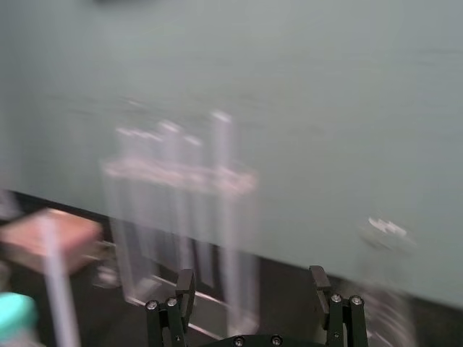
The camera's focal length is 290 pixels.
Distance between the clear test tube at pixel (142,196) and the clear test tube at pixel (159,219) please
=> About 3.5 centimeters.
